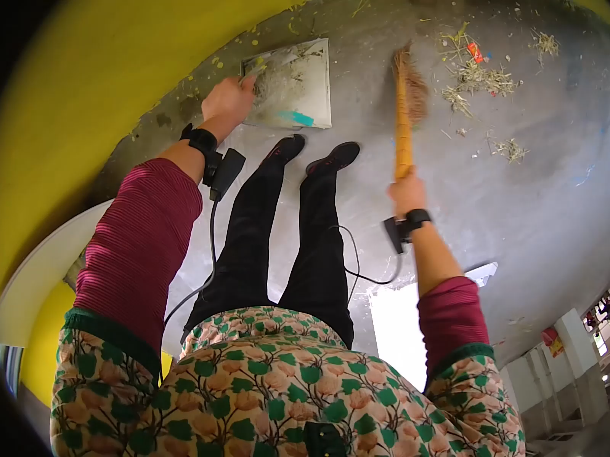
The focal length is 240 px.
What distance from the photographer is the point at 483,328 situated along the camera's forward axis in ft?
0.674

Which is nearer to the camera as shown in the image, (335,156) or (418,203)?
(418,203)

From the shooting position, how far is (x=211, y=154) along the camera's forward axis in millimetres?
269

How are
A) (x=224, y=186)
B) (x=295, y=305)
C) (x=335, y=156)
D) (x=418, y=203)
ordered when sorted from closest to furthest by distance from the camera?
(x=224, y=186) < (x=418, y=203) < (x=295, y=305) < (x=335, y=156)

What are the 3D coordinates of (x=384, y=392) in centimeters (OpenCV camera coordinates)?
(6.2, 13.7, 15.2)

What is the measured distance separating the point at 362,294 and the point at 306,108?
1150 millimetres

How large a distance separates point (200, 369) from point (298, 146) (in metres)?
0.812

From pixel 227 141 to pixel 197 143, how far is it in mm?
684

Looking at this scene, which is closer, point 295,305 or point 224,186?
point 224,186

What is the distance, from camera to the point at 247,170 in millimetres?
975

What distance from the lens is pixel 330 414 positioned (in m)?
0.132

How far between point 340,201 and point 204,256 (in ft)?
2.763

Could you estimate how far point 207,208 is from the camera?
1114 millimetres

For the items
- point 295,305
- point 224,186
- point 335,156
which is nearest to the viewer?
point 224,186

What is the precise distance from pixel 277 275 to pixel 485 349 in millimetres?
1143

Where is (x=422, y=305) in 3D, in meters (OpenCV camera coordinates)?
(0.167, 0.111, 0.293)

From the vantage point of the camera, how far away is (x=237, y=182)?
1002 millimetres

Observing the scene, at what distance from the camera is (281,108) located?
0.781 meters

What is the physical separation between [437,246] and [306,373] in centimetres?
25.9

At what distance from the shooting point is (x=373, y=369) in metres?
0.183

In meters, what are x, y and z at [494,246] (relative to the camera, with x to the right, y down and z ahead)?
(1.187, 0.108, 1.128)

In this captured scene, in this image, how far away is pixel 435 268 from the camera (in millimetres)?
294
